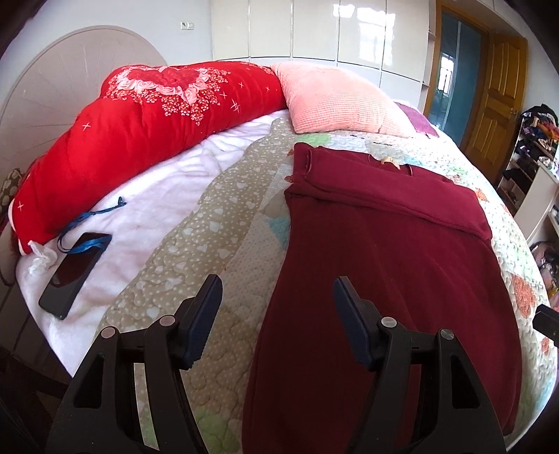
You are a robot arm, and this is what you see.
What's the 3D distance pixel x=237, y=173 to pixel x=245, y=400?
approx. 32.7 cm
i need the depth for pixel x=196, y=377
approx. 13.9 cm
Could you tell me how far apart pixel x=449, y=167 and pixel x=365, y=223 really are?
approx. 42.2 cm
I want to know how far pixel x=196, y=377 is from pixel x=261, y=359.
approx. 5.9 cm
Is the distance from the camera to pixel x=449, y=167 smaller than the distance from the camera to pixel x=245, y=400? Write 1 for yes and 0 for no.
0
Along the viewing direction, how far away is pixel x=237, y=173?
approx. 35.7 cm
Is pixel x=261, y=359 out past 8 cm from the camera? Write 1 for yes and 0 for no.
1
